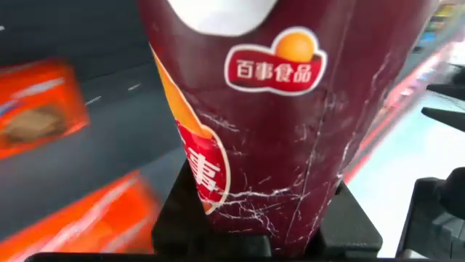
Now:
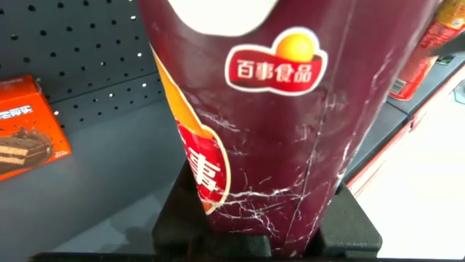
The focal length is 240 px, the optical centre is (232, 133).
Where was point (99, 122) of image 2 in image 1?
[103, 106]
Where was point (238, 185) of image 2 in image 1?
on the gripper
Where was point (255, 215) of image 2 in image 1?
on the gripper
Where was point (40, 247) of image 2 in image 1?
[64, 195]
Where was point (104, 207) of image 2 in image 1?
[112, 168]
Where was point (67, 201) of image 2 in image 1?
[82, 164]
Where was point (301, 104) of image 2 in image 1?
on the gripper
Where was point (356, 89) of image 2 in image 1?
on the gripper
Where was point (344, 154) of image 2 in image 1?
on the gripper
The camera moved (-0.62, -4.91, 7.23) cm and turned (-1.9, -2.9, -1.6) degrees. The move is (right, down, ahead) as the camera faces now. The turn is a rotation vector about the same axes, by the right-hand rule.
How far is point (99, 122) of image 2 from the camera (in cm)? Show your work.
Match in image 1: (103, 106)
Lens distortion: small
Corrected for the turn = (103, 106) rotated by (1.9, 2.9, 1.6) degrees = (119, 95)
Shift in y = 95 - 122 = -27 px
Pixels from centre = 95 - 133 = -38 px
Depth = (focal length * move down - pixels from centre * move ahead) / shift = (240 * (-4.91) - (-38) * 7.23) / (-27) = (-1178.4 - (-274.74)) / (-27) = -903.66 / (-27) = 33.5 cm
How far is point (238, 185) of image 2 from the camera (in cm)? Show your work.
Match in image 1: it moves with the camera, so can't triangulate
Estimated depth: about 5.5 cm
